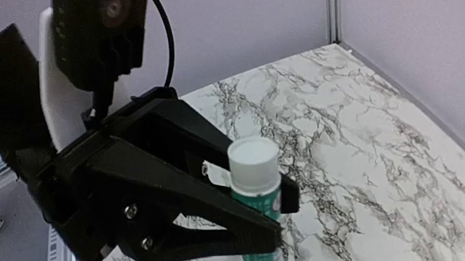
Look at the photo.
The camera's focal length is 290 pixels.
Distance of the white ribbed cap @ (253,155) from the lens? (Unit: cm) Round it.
Roughly 10 cm.
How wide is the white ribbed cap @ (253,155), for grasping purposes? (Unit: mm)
Around 17 mm, I'd say.
